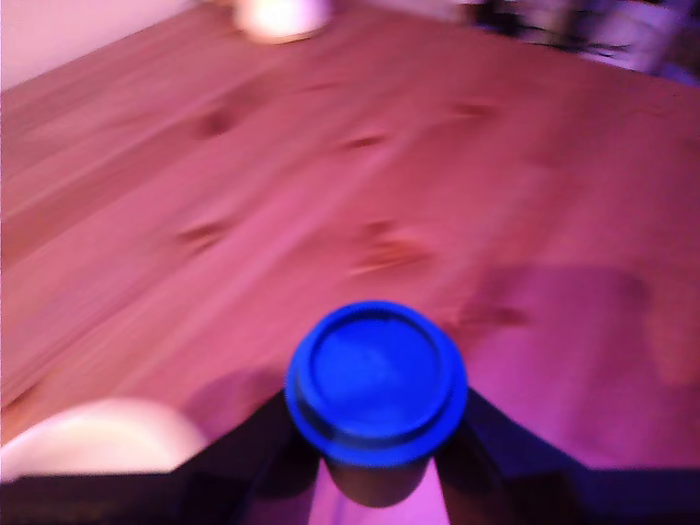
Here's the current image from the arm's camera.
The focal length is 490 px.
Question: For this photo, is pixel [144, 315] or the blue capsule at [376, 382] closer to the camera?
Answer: the blue capsule at [376, 382]

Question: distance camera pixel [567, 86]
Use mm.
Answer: about 471mm

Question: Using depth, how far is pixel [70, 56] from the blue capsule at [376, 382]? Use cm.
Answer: about 58.3cm

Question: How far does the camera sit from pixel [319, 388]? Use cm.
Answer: about 9.6cm

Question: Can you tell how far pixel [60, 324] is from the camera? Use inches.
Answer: about 11.8in

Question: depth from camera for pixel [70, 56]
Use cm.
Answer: about 52.7cm

